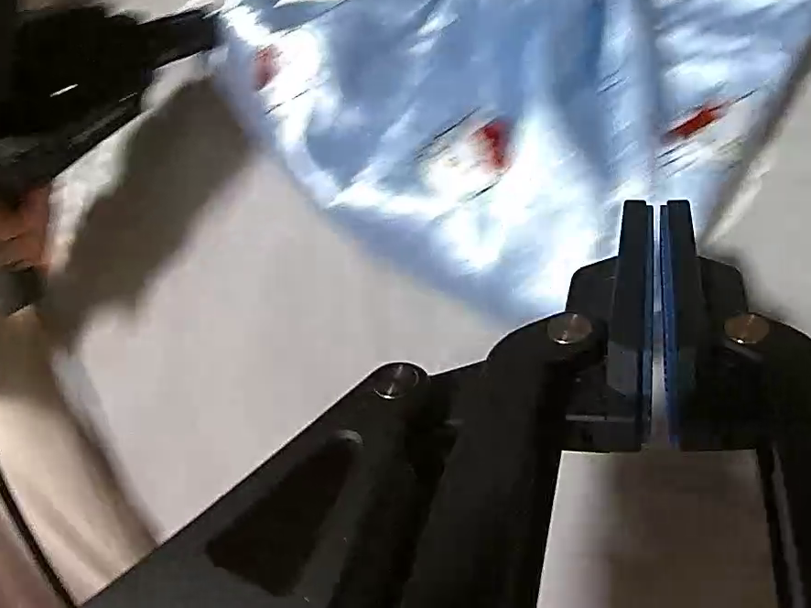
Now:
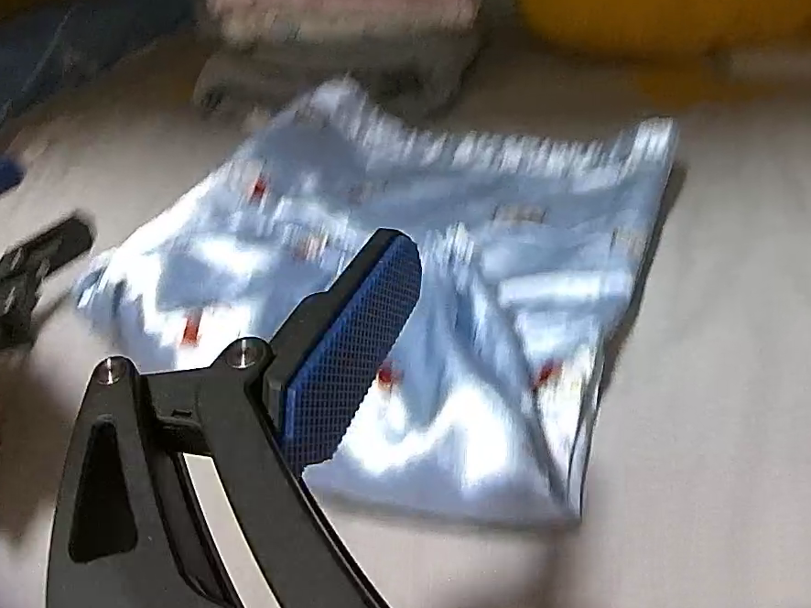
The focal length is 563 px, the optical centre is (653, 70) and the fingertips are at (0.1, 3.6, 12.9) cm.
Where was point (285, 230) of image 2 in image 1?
out of view
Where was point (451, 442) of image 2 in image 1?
[540, 217]
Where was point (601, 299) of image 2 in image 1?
[791, 15]
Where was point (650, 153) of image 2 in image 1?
out of view
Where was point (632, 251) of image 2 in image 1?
out of view
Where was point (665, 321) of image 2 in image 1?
out of view
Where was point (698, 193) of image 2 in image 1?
out of view
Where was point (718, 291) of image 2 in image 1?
out of view
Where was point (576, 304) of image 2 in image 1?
[757, 19]
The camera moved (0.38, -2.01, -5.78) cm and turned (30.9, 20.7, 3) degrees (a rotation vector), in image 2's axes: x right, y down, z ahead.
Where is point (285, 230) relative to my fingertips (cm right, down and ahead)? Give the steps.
In image 1: out of view, so can't triangulate
Estimated depth ≈ 25.6 cm
Right of the camera ≈ -20.6 cm
Down from the camera ≈ 8.9 cm
Offset = (right, down, depth) − fingertips = (-20.6, 8.9, 25.6) − (0.1, 3.6, 12.9) = (-20.7, 5.3, 12.7) cm
Between the fingers? no
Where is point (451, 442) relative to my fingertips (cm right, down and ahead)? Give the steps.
In image 1: (540, 217)
Lens distortion: too large to triangulate
Estimated depth ≈ 15.2 cm
Right of the camera ≈ -6.9 cm
Down from the camera ≈ 12.7 cm
Offset = (right, down, depth) − fingertips = (-6.9, 12.7, 15.2) − (0.1, 3.6, 12.9) = (-7.0, 9.1, 2.3) cm
Between the fingers? no
